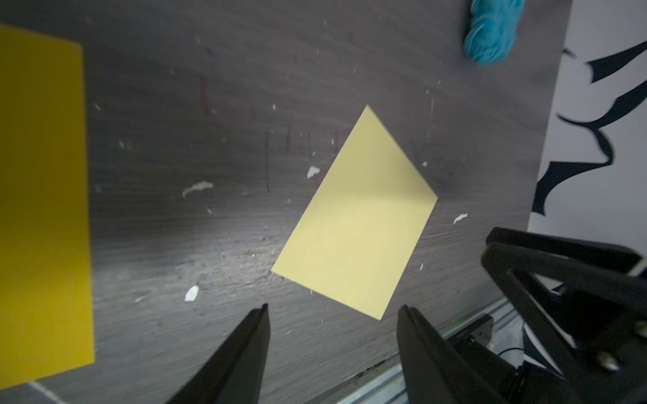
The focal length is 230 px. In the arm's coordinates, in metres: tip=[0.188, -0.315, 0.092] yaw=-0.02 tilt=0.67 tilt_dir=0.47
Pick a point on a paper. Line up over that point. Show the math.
Paper: pixel (353, 239)
Spot straight below the gripper: (264, 253)
Gap right in the picture ≈ 0.082 m
Gap up in the picture ≈ -0.007 m (measured in the arm's xy plane; from this camera angle, the point appears above the landing spot)
Picture right, in the arm's axes = (cos(yaw), sin(yaw)) = (cos(-0.02), sin(-0.02)) = (1.000, -0.020)
Picture up, in the arm's axes = (-sin(yaw), cos(yaw)) = (0.020, 1.000)
Move = gap right * picture right + gap up * picture up = 0.082 * (1.000, -0.020) + (-0.007) * (0.020, 1.000) = (0.082, -0.009) m
Target = tip + move = (0.188, -0.315) + (0.082, -0.009) = (0.270, -0.324) m
Length of the move = sqrt(0.082^2 + (-0.009)^2) = 0.082 m
Lined up before moving (within 0.02 m)? 0.082 >= 0.02, so no
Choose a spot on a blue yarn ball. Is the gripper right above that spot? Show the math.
Blue yarn ball: pixel (495, 14)
Spot straight below the gripper: (264, 253)
Gap right in the picture ≈ 0.234 m
Gap up in the picture ≈ 0.194 m
Picture right, in the arm's axes = (cos(yaw), sin(yaw)) = (cos(-0.02), sin(-0.02)) = (1.000, -0.020)
Picture up, in the arm's axes = (-sin(yaw), cos(yaw)) = (0.020, 1.000)
Move = gap right * picture right + gap up * picture up = 0.234 * (1.000, -0.020) + 0.194 * (0.020, 1.000) = (0.238, 0.189) m
Target = tip + move = (0.188, -0.315) + (0.238, 0.189) = (0.426, -0.126) m
Length of the move = sqrt(0.238^2 + 0.189^2) = 0.304 m
Lined up (within 0.02 m)? 0.304 >= 0.02, so no
